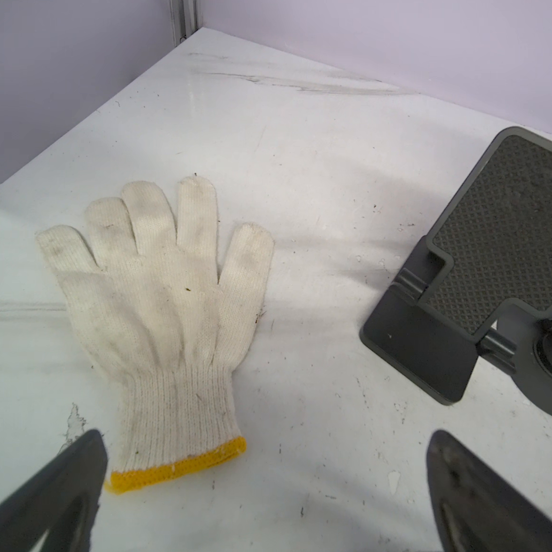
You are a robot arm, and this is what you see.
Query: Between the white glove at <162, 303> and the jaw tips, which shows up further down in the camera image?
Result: The jaw tips.
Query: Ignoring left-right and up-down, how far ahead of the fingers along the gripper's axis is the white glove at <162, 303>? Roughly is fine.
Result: 5 in.
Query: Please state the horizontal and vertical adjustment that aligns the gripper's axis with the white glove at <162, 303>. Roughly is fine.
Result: Left: 3 in; down: 1 in.
